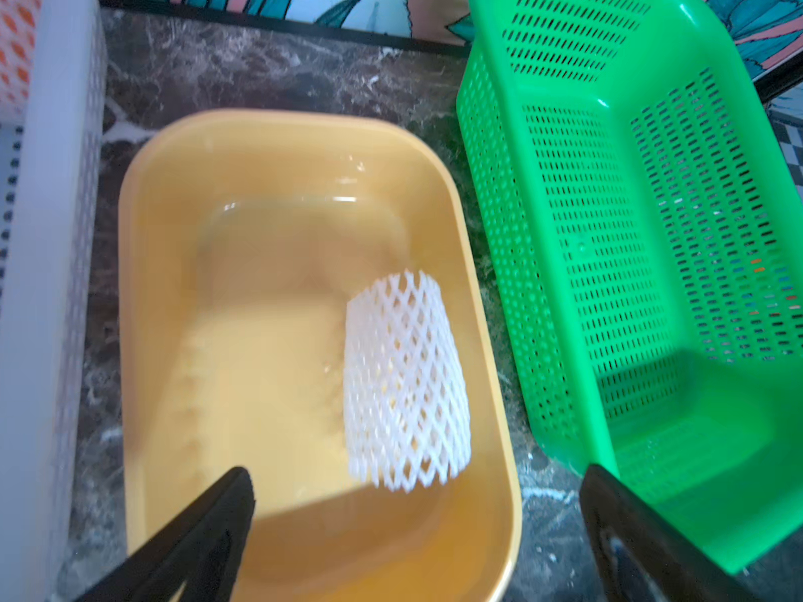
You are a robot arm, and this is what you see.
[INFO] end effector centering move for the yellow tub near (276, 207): Left: 3.5 inches, up: 1.3 inches.
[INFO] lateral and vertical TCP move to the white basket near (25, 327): Left: 4.3 inches, up: 1.5 inches.
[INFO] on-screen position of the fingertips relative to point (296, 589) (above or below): Above.
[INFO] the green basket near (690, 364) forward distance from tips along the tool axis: 7.6 inches.
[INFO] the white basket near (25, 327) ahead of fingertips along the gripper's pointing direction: 0.7 inches.
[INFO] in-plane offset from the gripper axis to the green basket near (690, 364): Right: 10.4 inches, down: 4.5 inches.
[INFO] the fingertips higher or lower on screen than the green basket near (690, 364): Lower.
